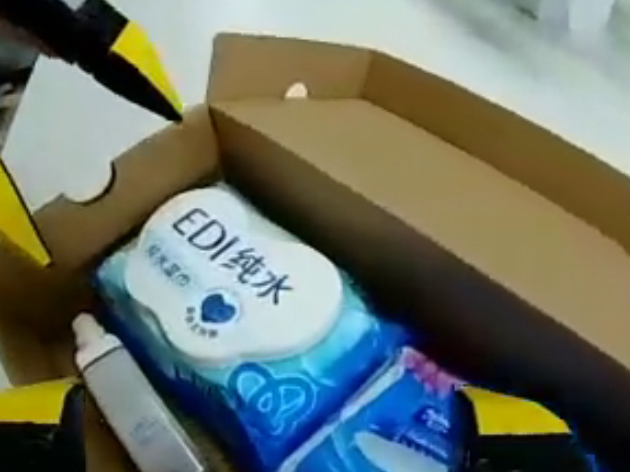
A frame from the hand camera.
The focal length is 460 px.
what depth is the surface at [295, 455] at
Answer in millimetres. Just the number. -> 160
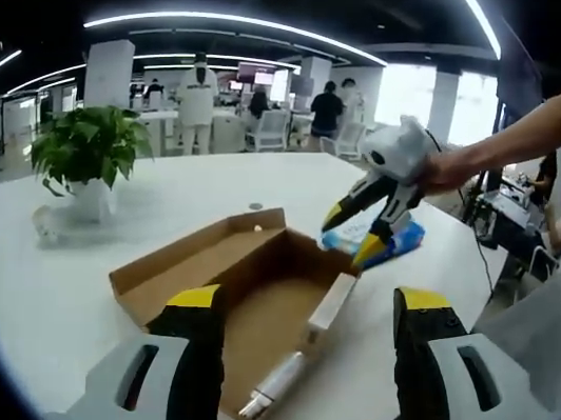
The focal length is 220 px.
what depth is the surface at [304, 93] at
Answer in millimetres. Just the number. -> 3673
